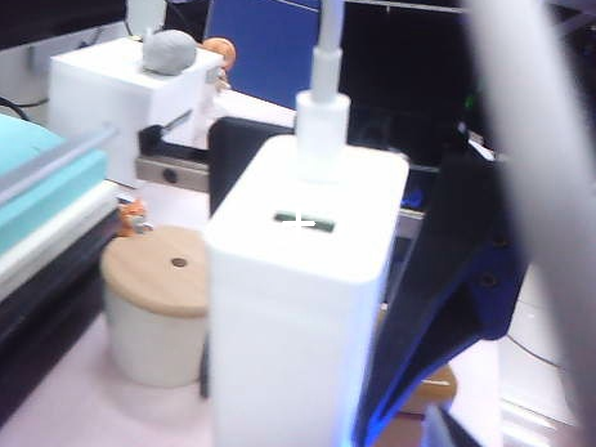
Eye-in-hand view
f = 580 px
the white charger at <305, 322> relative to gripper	18 millimetres right, 8 millimetres up, 13 millimetres forward.
